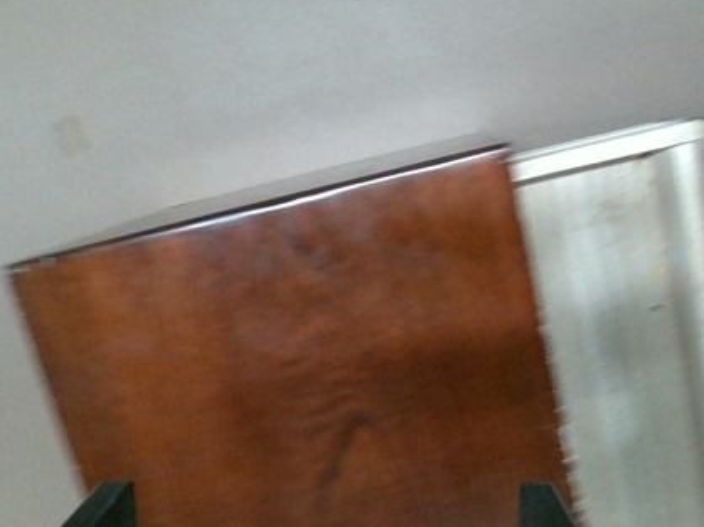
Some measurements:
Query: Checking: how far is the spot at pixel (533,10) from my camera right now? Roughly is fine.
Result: 47 centimeters
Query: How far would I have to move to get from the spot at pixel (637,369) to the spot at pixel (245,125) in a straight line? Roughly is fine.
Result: 33 centimeters
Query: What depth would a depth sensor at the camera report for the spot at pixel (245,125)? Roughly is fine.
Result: 51 centimeters
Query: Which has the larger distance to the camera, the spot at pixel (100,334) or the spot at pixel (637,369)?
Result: the spot at pixel (637,369)
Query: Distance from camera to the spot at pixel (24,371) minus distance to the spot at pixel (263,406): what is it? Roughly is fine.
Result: 25 centimeters
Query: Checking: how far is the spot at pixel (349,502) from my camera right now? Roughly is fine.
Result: 34 centimeters
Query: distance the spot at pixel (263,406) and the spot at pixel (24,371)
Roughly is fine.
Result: 35 centimeters
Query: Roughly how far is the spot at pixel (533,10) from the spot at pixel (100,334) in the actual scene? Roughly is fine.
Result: 37 centimeters
